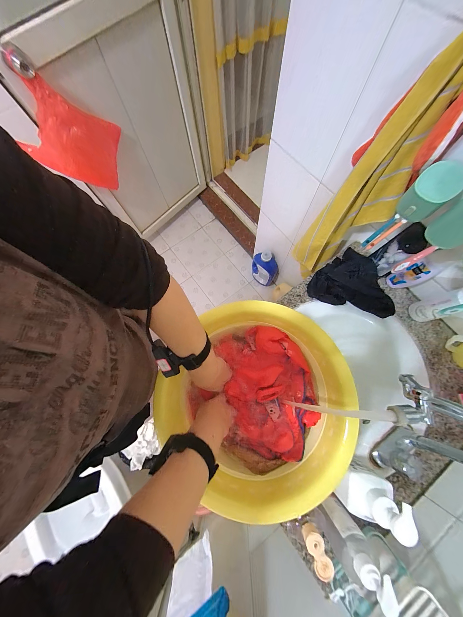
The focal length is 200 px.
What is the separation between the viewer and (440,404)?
0.949 feet

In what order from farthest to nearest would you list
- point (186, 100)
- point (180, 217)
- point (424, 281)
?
point (180, 217) → point (186, 100) → point (424, 281)

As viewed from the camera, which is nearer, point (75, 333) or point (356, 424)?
point (75, 333)

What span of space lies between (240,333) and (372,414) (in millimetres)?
293

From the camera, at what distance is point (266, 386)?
0.443 meters

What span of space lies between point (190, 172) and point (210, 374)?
1492 mm

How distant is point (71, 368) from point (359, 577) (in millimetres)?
523

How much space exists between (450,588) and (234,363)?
509mm

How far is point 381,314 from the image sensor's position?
535 mm

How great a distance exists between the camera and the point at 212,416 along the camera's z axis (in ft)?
1.212

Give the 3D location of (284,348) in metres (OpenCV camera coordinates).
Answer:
(0.125, 0.094, 0.459)

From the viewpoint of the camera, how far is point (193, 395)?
0.480 meters

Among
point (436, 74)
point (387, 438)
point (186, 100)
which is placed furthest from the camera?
point (186, 100)

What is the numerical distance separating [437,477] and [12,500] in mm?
780

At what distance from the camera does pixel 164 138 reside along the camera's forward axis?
3.986 feet

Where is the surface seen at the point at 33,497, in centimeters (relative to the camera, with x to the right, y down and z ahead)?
(-14.1, 13.4, 13.9)

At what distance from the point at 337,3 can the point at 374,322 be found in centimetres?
71.6

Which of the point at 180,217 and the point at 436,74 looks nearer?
the point at 436,74

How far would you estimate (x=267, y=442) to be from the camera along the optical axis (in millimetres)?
419

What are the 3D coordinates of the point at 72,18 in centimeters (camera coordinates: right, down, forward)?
(-70.4, -128.4, 86.4)

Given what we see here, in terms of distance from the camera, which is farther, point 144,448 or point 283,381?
point 144,448

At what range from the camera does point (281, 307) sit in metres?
0.422

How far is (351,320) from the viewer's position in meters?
0.600
